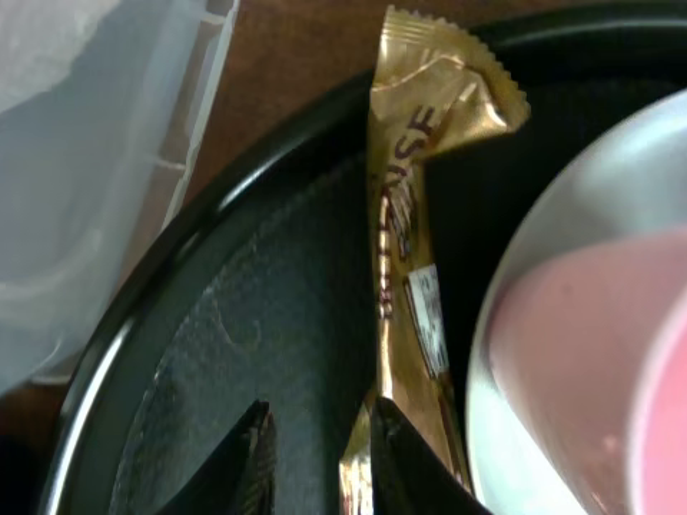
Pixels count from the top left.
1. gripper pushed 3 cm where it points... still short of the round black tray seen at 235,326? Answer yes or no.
yes
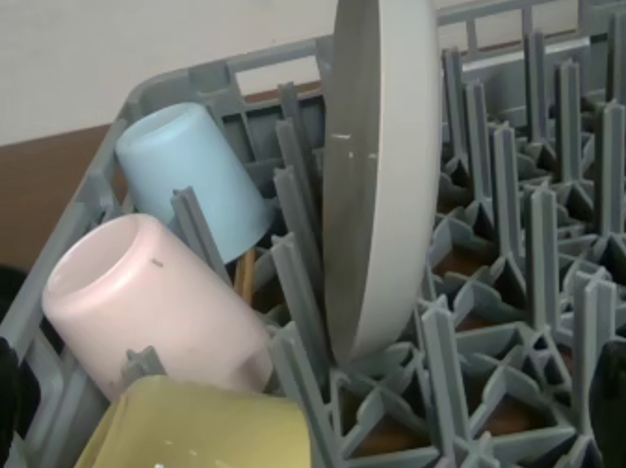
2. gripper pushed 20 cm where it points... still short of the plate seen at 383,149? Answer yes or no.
no
